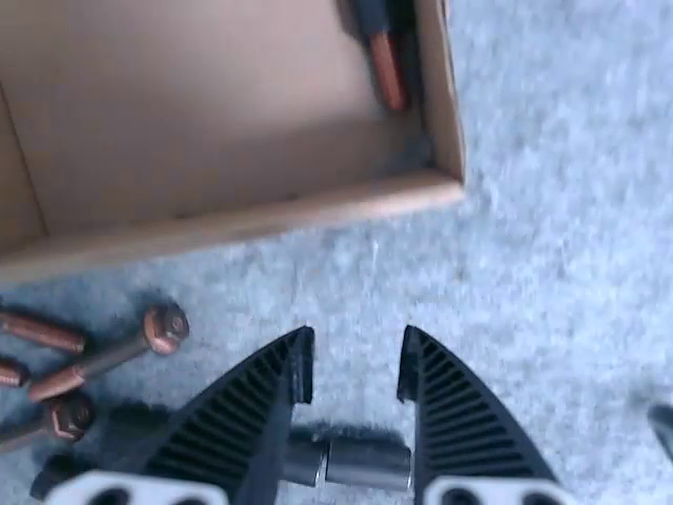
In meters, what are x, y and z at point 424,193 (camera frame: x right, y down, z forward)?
(0.020, -0.016, 0.128)

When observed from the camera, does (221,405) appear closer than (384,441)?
Yes

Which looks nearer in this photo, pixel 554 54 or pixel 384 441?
pixel 554 54

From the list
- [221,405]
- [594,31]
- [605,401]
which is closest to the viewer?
[221,405]

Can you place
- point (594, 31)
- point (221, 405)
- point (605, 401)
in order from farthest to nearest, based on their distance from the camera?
point (605, 401) → point (594, 31) → point (221, 405)

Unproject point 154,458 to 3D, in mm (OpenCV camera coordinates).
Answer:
(-31, 33, 76)

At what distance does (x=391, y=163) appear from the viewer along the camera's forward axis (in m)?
0.17

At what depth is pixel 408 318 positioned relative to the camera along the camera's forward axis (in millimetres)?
189

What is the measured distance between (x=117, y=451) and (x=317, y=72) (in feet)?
0.56

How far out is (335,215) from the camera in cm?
13.0

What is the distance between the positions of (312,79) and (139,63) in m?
0.06

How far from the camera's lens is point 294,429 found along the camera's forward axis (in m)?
0.20

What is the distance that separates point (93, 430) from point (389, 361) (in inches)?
5.23

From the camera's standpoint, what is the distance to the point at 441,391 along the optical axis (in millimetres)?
108

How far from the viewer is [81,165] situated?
0.18 m

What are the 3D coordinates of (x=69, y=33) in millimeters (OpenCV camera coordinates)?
(-100, -79, 169)

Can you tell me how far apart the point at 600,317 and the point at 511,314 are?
0.113 feet

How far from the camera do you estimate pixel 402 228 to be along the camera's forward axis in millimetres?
182

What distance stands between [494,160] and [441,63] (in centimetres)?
5.8

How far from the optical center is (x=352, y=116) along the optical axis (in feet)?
0.56

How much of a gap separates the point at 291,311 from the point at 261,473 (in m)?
0.10

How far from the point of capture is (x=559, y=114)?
17.0 centimetres

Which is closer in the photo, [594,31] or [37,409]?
[594,31]
